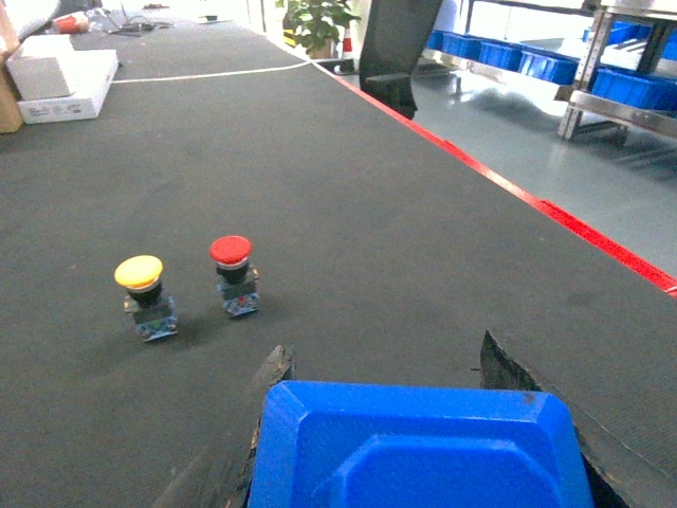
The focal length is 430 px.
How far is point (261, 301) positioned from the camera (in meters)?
0.459

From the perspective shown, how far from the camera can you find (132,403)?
1.167ft

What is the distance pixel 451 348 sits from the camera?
407 mm

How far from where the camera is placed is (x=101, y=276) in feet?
1.616

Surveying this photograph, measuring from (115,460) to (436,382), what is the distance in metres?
0.259

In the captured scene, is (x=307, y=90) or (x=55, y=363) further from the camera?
(x=307, y=90)

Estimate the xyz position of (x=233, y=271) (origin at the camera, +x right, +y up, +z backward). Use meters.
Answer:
(-0.108, -0.006, -0.406)

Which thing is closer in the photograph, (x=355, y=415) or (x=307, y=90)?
(x=355, y=415)

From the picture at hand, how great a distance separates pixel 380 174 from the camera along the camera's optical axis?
2.415 feet

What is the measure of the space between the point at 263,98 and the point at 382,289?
770 mm

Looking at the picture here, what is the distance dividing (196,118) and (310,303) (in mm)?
686

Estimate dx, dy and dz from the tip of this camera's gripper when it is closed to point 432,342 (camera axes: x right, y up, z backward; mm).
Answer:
(72, -52, -315)

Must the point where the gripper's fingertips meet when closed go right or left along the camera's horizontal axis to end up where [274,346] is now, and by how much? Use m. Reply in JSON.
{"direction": "left", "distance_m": 0.078}

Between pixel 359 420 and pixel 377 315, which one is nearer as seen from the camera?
pixel 359 420

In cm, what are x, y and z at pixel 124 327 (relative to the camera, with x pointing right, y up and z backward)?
(-22.2, -6.2, -42.5)

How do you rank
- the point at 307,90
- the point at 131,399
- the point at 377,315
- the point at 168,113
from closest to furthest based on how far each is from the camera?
the point at 131,399
the point at 377,315
the point at 168,113
the point at 307,90

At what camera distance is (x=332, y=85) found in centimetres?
116.7

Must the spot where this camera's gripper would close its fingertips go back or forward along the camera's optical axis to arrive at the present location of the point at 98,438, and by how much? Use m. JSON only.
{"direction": "forward", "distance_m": 0.230}

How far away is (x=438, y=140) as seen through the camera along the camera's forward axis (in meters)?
0.865

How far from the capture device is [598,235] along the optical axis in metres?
0.579

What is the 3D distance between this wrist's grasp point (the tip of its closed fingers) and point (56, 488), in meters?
0.322

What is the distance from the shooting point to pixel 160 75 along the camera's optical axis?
1241 mm

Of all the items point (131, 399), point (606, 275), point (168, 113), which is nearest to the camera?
point (131, 399)

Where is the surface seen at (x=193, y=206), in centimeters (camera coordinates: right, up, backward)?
(-22.9, 8.6, -63.3)

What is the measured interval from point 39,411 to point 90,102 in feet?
2.667

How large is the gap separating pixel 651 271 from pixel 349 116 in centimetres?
67.5

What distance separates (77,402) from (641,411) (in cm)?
46.9
